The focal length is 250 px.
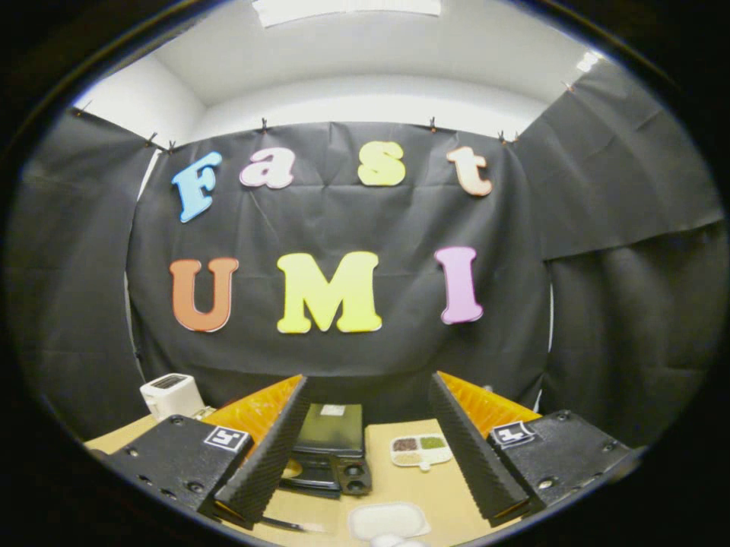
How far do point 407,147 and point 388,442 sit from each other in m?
1.280

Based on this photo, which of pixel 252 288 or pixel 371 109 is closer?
pixel 252 288

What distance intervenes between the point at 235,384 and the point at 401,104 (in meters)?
1.655

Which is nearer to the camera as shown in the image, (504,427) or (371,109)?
(504,427)

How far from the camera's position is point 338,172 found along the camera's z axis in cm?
88.6

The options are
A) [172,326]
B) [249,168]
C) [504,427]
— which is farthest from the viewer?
[249,168]

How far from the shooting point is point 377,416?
75.3cm

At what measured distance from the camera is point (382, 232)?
2.844ft

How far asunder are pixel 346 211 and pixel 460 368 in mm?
790

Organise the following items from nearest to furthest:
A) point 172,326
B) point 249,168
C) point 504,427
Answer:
point 504,427 → point 172,326 → point 249,168

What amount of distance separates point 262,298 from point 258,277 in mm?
83

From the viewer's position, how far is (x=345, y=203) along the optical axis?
2.840ft

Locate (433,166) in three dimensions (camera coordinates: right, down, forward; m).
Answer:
(0.295, -0.523, 0.926)

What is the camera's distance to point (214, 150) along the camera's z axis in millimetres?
827

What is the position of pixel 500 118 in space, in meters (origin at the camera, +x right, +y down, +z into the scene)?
(0.823, -1.078, 1.011)

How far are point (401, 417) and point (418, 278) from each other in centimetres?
60.2

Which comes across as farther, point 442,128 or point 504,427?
point 442,128

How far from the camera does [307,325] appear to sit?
2.584ft

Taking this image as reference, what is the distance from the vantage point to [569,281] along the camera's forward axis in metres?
0.727

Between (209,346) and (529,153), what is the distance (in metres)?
1.669

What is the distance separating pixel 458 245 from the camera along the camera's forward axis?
868 millimetres

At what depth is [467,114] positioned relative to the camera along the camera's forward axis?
100.4cm

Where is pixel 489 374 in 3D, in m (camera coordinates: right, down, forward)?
(0.498, 0.458, 0.803)
